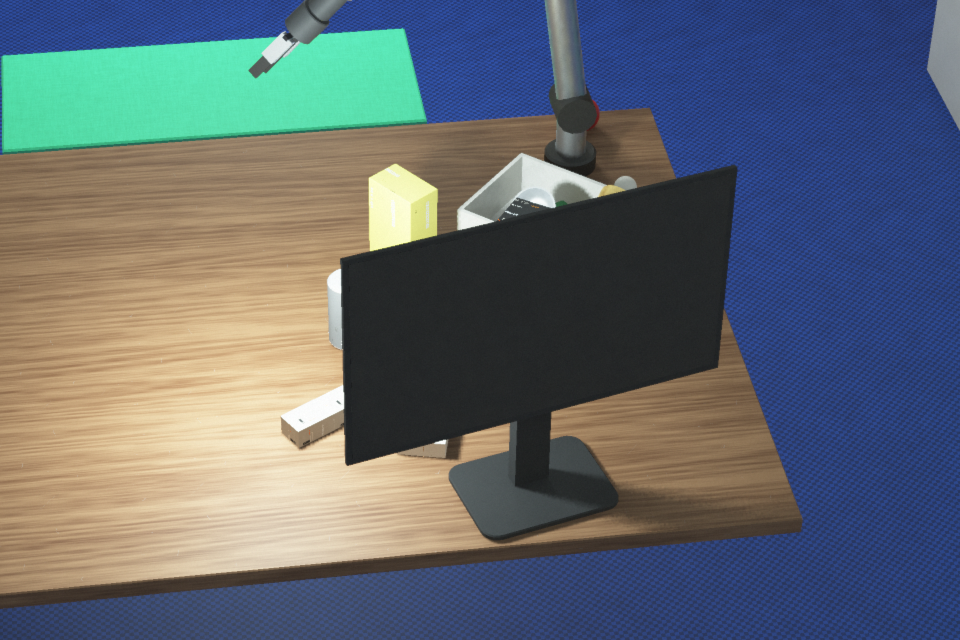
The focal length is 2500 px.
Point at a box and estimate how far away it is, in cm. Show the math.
Location: (400, 208)
Edges: (369, 207), (436, 207)
Size in pixels = 436 − 369 = 67 px
True size ≈ 11.6 cm
Depth = focal length × true size / size in pixels = 2500 × 11.6 / 67 = 432.8 cm
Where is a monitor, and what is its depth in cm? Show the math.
Location: (533, 337)
Edges: (344, 417), (721, 327)
Size in pixels = √((721 − 344)² + (417 − 327)²) = 388 px
True size ≈ 58.8 cm
Depth = focal length × true size / size in pixels = 2500 × 58.8 / 388 = 378.9 cm
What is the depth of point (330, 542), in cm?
362.6
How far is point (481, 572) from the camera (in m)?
4.731
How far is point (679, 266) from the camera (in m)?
3.562
